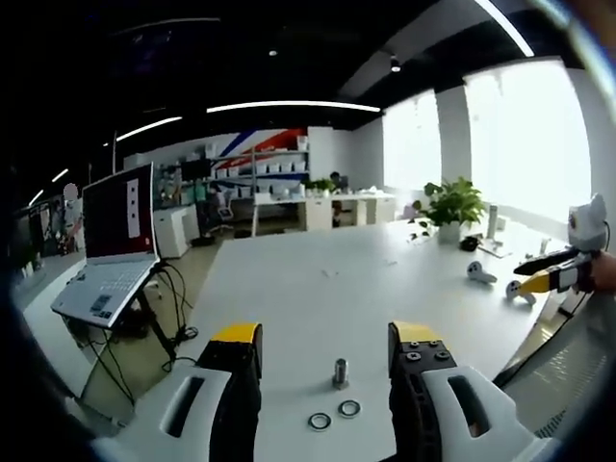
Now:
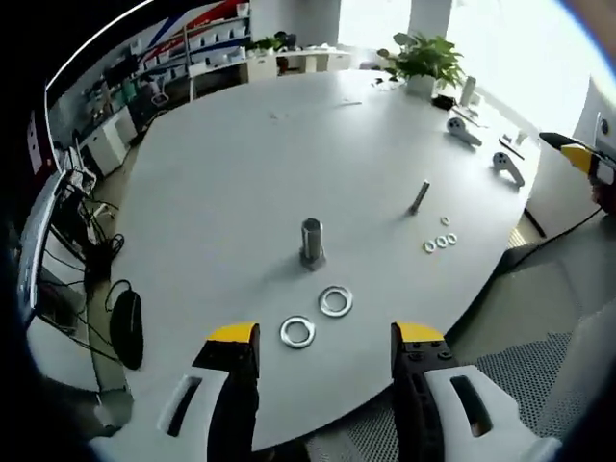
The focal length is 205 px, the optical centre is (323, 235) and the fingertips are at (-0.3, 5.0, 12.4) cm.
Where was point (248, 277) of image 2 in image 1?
[293, 387]
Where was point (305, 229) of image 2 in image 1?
[337, 364]
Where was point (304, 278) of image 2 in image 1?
[332, 393]
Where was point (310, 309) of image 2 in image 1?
[332, 411]
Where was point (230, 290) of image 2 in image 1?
[281, 391]
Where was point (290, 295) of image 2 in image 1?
[321, 401]
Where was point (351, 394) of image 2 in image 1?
out of view
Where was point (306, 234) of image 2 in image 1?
[337, 367]
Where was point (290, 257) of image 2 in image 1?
[324, 380]
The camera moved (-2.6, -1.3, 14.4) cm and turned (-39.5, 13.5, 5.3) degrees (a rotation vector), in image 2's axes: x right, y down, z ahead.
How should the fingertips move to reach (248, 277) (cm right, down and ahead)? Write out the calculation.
Same point in image 1: (293, 387)
Lens distortion: too large to triangulate
Depth by eye ≈ 22.4 cm
Right of the camera ≈ -8.7 cm
Down from the camera ≈ 4.9 cm
Offset = (right, down, depth) - fingertips = (-8.7, 4.9, 22.4) - (-0.3, 5.0, 12.4) = (-8.4, -0.1, 10.0) cm
Between the fingers? no
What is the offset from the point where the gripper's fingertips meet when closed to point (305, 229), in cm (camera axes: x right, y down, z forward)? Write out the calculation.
Same point in image 1: (337, 364)
Lens distortion: too large to triangulate
Depth by eye ≈ 18.6 cm
Right of the camera = (x - centre x) × depth / focal length = (305 - 323) × 18.6 / 205 = -1.6 cm
Down from the camera = (y - centre y) × depth / focal length = (229 - 235) × 18.6 / 205 = -0.5 cm
Offset = (right, down, depth) - fingertips = (-1.6, -0.5, 18.6) - (-0.3, 5.0, 12.4) = (-1.3, -5.5, 6.2) cm
Between the fingers? no
